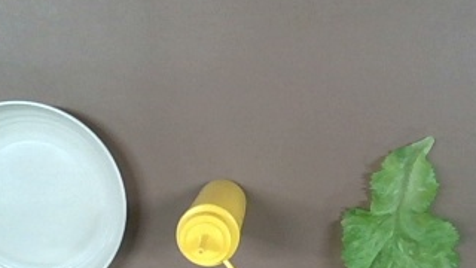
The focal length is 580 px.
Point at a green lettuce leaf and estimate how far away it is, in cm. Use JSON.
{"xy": [400, 233], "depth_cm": 54.6}
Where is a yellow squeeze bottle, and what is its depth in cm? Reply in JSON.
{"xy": [211, 222], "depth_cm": 42.0}
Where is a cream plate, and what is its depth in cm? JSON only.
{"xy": [24, 201], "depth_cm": 57.0}
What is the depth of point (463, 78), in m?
0.539
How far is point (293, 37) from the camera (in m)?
0.539
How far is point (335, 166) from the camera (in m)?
0.557
